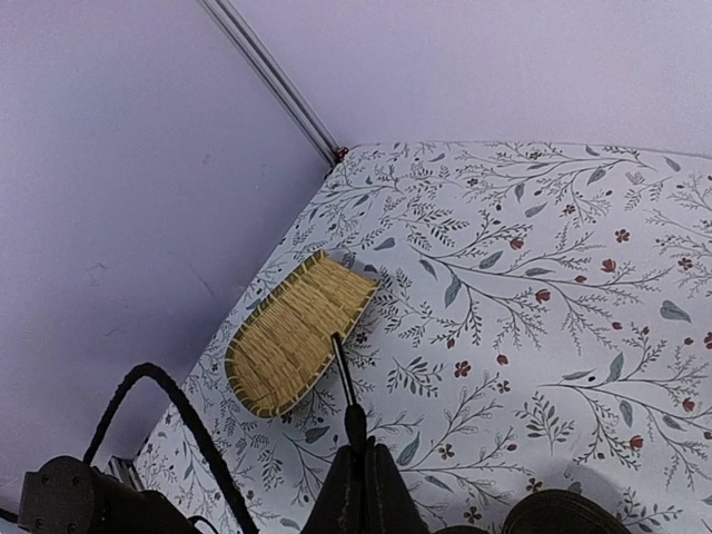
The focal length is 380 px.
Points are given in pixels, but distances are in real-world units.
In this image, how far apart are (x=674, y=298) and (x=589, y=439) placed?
0.148 m

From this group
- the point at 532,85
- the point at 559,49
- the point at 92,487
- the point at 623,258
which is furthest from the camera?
the point at 532,85

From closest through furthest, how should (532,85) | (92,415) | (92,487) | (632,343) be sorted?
1. (92,487)
2. (632,343)
3. (532,85)
4. (92,415)

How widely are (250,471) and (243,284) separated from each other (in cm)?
37.2

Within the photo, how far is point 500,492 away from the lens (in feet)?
0.824

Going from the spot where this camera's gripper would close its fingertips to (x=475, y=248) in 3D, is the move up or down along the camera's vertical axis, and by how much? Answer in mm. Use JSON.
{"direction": "up", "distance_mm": 71}

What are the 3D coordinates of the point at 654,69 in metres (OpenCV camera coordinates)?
(0.310, -0.203, 0.274)

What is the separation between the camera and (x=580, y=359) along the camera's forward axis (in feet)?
0.919

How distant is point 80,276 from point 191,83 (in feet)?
1.165

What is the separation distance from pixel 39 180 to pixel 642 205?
30.11 inches

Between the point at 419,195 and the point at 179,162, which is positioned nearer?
the point at 419,195

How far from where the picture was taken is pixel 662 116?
308 mm

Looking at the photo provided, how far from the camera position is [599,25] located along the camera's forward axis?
0.277 metres

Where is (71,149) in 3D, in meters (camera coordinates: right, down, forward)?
(-0.417, -0.168, 0.427)

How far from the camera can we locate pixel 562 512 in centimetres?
18.8

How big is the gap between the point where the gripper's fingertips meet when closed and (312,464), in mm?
307

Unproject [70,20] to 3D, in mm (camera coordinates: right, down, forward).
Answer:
(-425, -362, 367)

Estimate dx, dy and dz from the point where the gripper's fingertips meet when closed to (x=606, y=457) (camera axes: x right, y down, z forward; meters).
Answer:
(0.189, 0.095, 0.127)

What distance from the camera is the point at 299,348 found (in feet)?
1.486

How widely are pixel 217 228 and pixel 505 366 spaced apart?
0.512 metres

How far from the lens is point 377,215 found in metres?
0.541

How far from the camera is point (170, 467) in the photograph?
44.9cm

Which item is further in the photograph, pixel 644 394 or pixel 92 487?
pixel 644 394

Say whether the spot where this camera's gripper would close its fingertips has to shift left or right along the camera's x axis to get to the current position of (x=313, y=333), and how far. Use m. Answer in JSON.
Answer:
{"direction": "left", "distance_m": 0.055}

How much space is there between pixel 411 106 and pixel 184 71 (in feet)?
1.226

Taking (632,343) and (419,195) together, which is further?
(419,195)

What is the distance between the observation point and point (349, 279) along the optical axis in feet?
1.481
